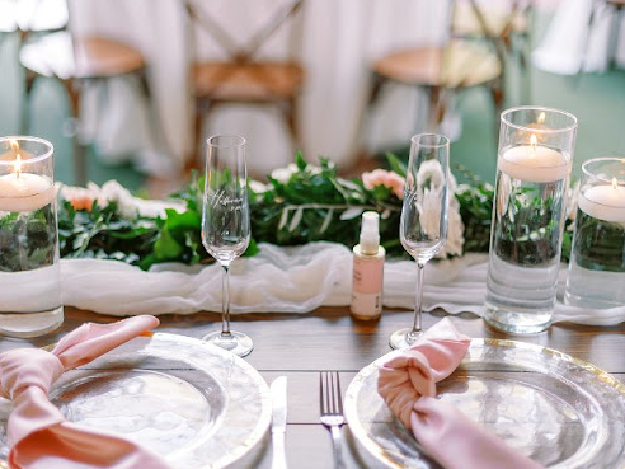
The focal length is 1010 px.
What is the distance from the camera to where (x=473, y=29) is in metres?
3.58

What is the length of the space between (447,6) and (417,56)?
8.3 inches

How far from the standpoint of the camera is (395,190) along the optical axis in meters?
1.60

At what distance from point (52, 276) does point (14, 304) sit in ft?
0.20

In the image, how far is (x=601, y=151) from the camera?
3821 millimetres

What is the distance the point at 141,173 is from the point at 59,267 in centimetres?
235

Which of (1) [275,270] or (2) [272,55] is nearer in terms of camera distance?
(1) [275,270]

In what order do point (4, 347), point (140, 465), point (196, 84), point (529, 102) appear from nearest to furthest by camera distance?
point (140, 465) < point (4, 347) < point (196, 84) < point (529, 102)

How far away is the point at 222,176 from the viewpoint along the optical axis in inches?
48.5

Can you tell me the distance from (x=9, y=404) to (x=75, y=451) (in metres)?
0.16

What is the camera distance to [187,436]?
111 centimetres

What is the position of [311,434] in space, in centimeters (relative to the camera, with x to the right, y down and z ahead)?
(0, 23, 115)

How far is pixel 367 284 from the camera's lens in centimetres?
139

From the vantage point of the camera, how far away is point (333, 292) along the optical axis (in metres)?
1.46

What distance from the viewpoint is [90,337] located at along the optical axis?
1251mm

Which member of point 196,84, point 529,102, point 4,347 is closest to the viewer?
point 4,347

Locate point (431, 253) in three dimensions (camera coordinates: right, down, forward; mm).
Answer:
(152, 24, 1299)

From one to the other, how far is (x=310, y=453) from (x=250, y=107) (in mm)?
2469

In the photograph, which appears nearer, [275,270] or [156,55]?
[275,270]

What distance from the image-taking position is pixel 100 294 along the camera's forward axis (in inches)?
56.3

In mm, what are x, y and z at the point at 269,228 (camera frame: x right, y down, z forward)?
(-67, -10, 1599)

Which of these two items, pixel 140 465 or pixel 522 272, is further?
pixel 522 272

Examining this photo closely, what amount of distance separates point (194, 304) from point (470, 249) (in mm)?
447
